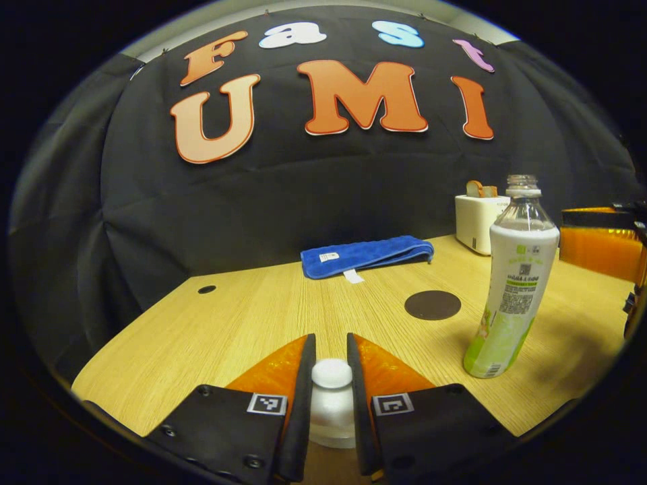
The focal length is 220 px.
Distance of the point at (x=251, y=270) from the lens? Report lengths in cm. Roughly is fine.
Roughly 65 cm.
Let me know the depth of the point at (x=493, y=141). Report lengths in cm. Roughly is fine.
Roughly 44 cm.
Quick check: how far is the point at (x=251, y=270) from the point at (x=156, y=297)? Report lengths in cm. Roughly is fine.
Roughly 40 cm.
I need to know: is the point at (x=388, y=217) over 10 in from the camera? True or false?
True.
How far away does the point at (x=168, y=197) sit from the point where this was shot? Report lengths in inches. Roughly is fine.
Roughly 21 in.
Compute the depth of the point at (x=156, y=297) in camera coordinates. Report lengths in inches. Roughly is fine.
Roughly 23 in.
